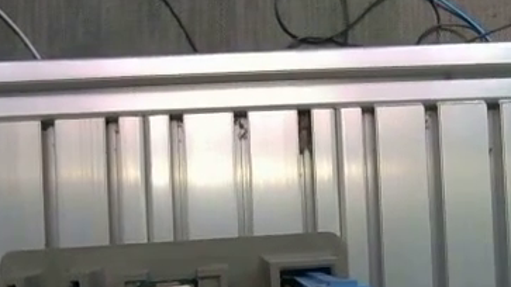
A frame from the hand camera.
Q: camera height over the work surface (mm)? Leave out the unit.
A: 347
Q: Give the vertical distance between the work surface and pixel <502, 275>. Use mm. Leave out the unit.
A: 0
